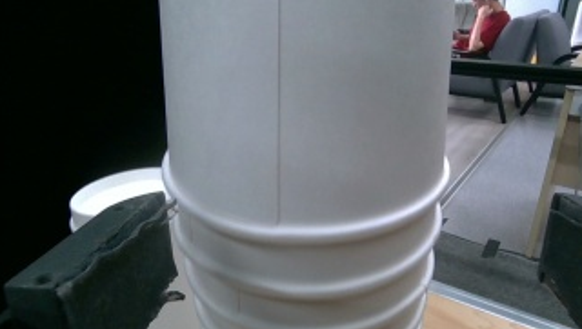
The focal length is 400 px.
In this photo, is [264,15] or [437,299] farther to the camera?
[437,299]

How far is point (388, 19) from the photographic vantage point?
0.279ft

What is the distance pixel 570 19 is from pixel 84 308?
502.7 centimetres

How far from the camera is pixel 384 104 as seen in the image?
0.091 meters

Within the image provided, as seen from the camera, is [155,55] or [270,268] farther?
[155,55]

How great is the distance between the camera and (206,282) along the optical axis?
11.6cm

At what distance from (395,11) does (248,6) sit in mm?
31

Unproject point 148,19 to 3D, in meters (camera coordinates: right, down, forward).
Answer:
(-0.381, -0.389, 1.112)

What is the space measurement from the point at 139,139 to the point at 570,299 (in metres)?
1.199

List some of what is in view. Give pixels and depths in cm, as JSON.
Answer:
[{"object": "seated person", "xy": [490, 13], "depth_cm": 293.6}]

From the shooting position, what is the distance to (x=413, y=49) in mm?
90

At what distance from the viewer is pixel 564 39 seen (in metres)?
2.923

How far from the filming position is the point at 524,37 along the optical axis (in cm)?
291.2

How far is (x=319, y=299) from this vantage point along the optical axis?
0.333 feet

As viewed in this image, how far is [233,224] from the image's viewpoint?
0.100m

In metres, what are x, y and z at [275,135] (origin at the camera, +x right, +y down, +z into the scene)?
(-0.003, -0.006, 0.090)

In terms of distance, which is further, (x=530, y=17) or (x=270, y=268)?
(x=530, y=17)
